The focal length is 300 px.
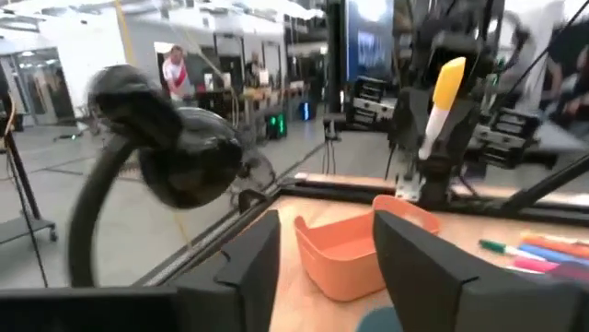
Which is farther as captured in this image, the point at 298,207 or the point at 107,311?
the point at 298,207

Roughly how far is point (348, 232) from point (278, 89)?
5063mm

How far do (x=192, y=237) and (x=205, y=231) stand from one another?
0.386 ft

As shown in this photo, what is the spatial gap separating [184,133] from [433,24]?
0.311 meters

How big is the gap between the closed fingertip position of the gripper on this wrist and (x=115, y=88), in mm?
237

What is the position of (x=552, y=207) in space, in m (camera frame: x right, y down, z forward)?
(0.521, 0.077, 0.601)

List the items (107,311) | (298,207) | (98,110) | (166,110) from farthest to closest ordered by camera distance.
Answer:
1. (298,207)
2. (166,110)
3. (98,110)
4. (107,311)

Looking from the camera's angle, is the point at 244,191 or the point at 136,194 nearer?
the point at 244,191

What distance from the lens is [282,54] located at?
5.225 metres

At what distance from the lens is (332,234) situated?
514 mm

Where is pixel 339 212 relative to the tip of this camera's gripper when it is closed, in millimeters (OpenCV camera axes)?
(84, 77, 553)

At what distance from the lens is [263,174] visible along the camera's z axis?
9.056ft

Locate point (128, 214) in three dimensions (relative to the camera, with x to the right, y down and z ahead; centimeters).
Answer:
(-159.6, 42.8, 280.8)

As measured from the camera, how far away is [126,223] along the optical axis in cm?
262.0

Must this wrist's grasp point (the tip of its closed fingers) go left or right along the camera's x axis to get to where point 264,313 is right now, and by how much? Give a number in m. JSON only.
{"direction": "left", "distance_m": 0.019}

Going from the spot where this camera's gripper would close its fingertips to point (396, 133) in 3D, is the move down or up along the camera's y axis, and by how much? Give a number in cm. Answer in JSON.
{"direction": "up", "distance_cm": 5.8}

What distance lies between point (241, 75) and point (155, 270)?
3.830m

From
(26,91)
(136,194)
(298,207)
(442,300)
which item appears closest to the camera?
(442,300)

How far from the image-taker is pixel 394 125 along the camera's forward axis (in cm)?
31.9

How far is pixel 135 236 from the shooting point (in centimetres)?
239.4

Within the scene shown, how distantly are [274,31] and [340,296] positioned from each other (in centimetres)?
539.2

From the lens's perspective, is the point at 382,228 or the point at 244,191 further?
the point at 244,191

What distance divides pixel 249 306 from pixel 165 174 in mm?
292

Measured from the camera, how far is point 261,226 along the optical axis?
0.091 m

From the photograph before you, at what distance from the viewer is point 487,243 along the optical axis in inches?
19.85

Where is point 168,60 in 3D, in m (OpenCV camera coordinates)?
(-1.860, -1.577, 4.310)

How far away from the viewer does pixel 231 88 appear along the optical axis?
15.633ft
